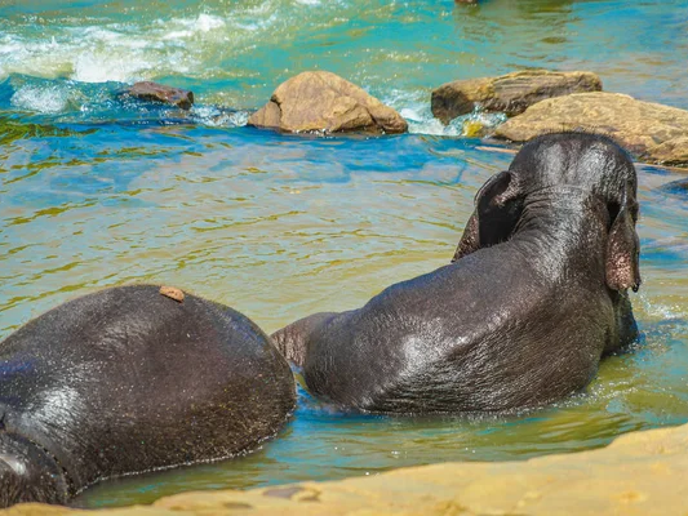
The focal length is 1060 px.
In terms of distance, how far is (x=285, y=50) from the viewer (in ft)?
77.9

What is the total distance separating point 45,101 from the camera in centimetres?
1803

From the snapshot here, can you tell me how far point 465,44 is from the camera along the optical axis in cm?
2305

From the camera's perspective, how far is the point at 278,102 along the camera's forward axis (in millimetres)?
15754

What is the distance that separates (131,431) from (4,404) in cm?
55

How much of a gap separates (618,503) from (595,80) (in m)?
14.1

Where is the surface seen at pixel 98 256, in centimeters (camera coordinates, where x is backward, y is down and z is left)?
(-968, -2, 223)

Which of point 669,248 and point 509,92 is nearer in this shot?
point 669,248

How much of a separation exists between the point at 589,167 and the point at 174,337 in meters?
3.24

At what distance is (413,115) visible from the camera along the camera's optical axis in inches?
673

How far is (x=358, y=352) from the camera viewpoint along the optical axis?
6089mm

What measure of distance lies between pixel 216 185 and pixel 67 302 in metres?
7.17

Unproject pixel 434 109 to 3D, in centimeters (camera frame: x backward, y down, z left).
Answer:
(-1681, -236, -143)

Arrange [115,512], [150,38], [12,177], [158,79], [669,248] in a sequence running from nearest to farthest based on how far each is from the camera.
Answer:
1. [115,512]
2. [669,248]
3. [12,177]
4. [158,79]
5. [150,38]

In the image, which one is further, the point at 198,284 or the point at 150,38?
the point at 150,38

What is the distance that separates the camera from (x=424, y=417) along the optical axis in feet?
19.2

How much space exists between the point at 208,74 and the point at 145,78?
1.43 m

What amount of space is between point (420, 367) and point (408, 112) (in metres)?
11.8

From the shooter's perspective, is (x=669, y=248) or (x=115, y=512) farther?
(x=669, y=248)

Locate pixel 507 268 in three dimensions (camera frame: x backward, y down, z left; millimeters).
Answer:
(-6290, 65, -971)

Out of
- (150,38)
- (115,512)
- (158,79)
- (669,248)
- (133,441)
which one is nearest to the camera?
(115,512)

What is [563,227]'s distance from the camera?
6.72 m

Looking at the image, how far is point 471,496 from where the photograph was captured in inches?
137
